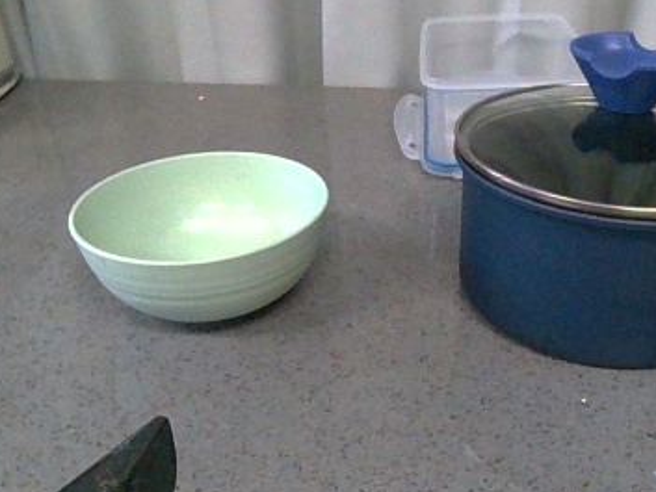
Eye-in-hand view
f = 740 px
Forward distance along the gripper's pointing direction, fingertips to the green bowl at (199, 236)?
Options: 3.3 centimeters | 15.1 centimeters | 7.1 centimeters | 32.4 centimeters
32.4 centimeters
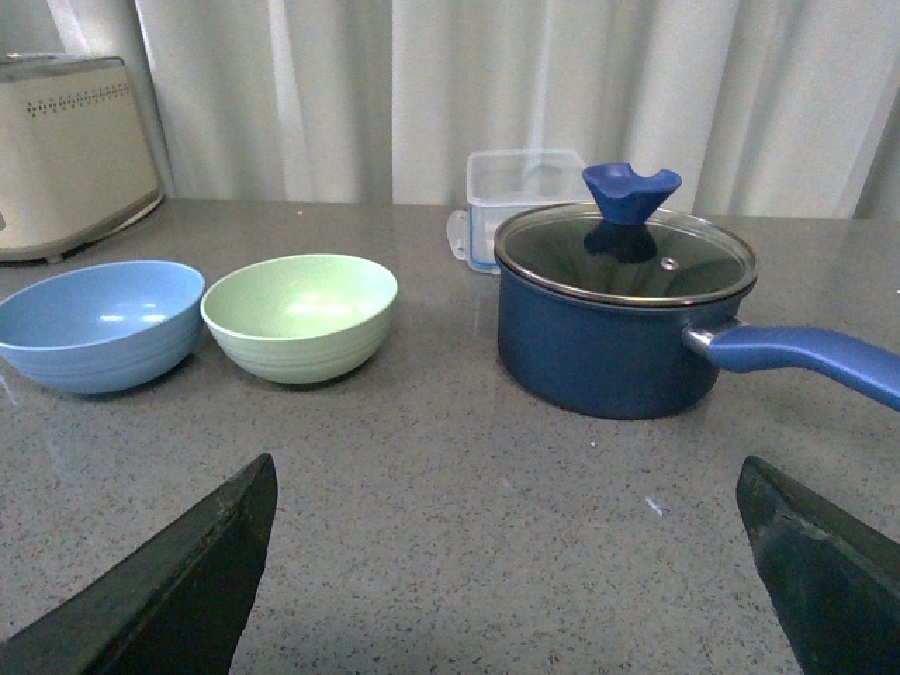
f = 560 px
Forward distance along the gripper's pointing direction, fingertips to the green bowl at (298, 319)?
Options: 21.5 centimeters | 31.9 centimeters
31.9 centimeters
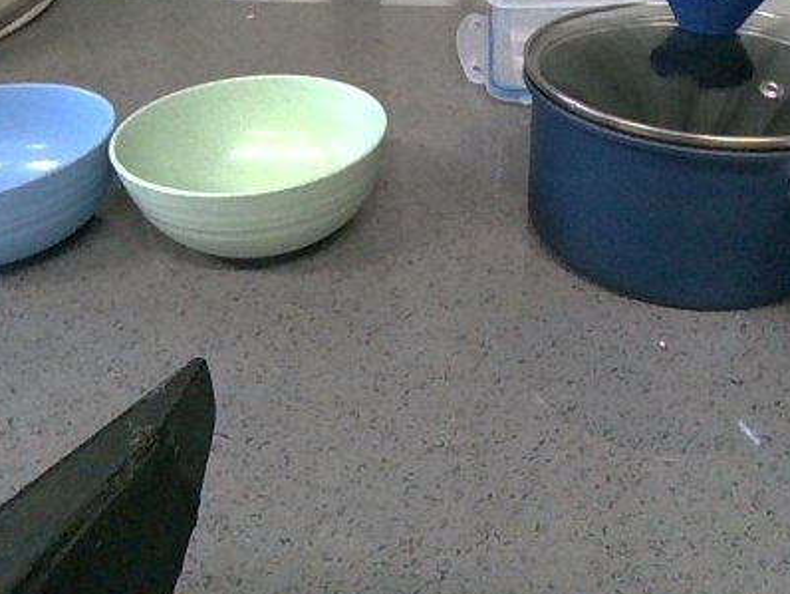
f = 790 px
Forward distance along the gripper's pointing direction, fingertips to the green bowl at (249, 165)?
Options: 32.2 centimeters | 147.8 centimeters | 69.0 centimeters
32.2 centimeters
